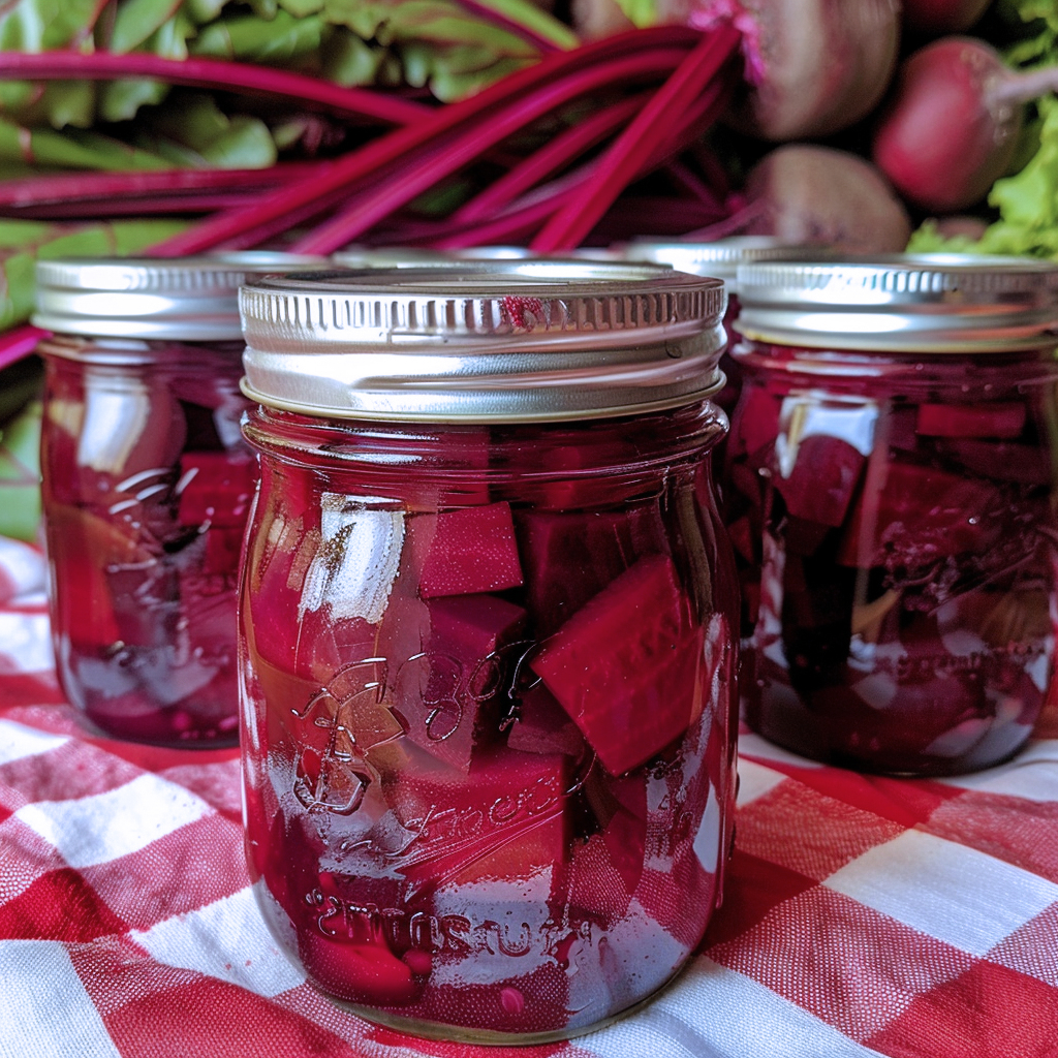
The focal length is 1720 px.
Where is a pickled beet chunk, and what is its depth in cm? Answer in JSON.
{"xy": [629, 665], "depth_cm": 27.3}
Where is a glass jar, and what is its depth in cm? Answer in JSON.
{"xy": [488, 642], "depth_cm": 26.7}
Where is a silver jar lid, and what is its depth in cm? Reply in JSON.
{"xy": [485, 340], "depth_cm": 25.8}
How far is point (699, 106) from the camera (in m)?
0.525
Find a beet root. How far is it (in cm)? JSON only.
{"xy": [946, 126], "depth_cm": 55.2}
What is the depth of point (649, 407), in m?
0.271
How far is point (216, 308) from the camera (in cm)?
35.9
